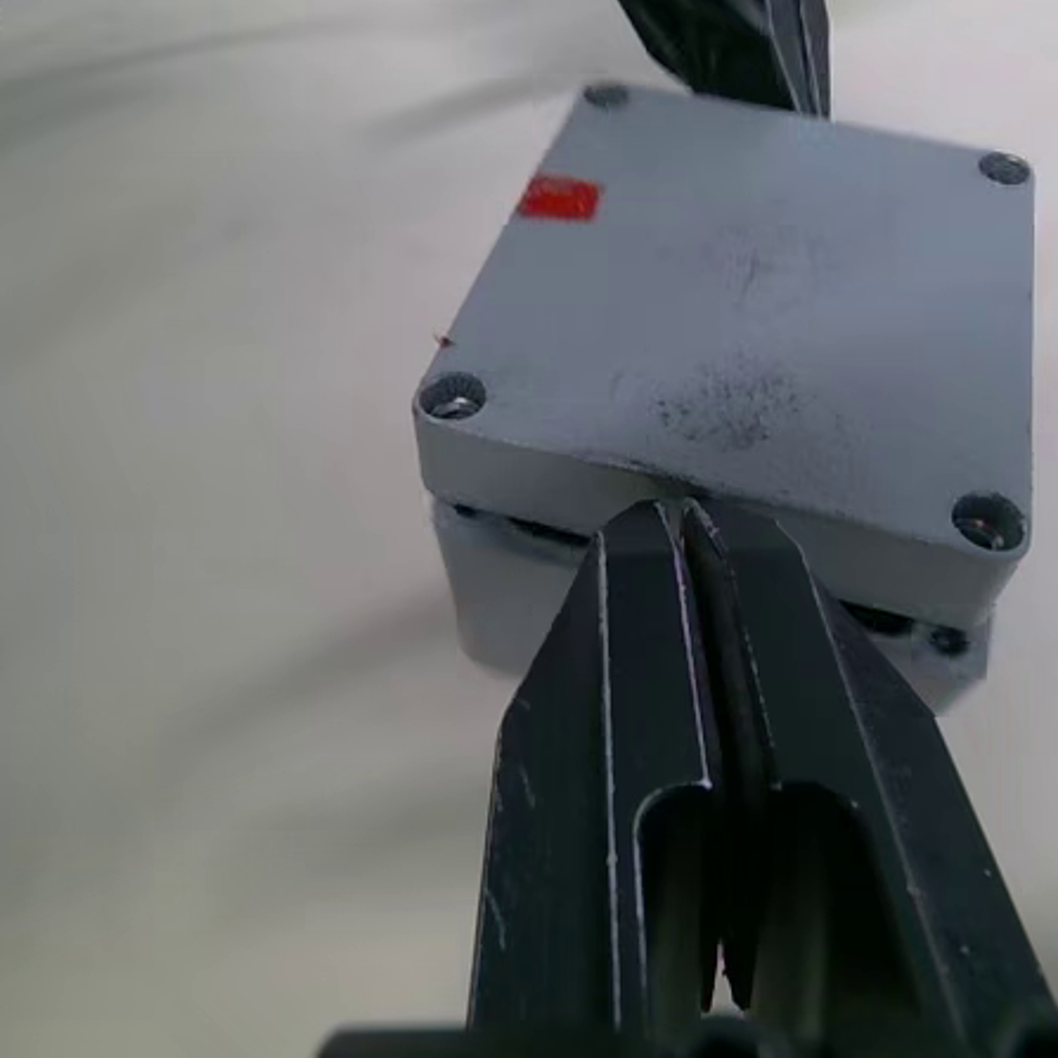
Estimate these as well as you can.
In this picture, how far from the camera is the pebbled grey lid? Give it in inches. Leave out the unit.
=> 4.2
I'm about to grab the pebbled grey lid. How wide is it? Give it in inches. Leave out the unit.
=> 2.6
